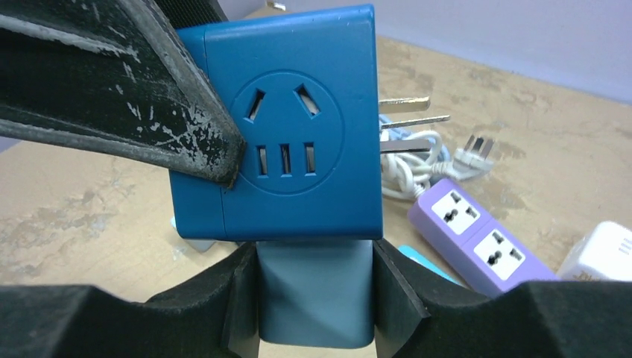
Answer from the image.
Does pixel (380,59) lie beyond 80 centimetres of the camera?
No.

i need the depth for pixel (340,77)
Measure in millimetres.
79 millimetres.

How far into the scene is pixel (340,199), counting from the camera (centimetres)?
8.4 centimetres.

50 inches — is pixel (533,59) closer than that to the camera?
Yes.

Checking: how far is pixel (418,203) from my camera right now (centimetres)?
29.5 centimetres.

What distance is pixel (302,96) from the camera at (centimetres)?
8.2 centimetres.

